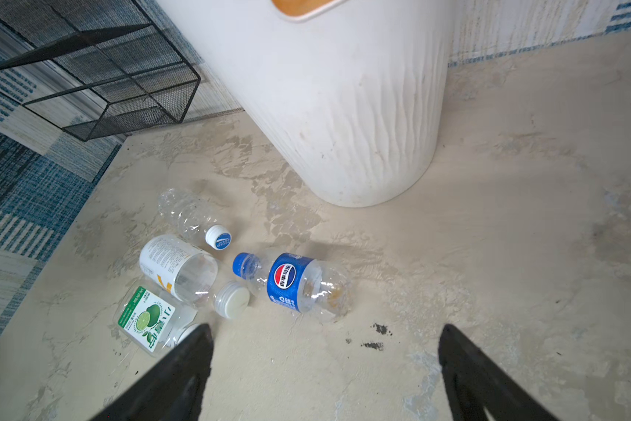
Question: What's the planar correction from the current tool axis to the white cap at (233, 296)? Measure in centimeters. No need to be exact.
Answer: 11 centimeters to the left and 14 centimeters down

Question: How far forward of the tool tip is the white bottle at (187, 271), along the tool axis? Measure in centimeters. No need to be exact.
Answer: 19 centimeters

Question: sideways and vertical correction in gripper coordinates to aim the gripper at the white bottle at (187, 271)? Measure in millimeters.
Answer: 188 millimeters to the left and 136 millimeters down

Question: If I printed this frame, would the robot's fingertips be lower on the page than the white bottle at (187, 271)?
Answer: yes

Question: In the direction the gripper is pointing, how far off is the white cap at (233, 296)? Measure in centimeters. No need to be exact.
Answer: 16 centimeters

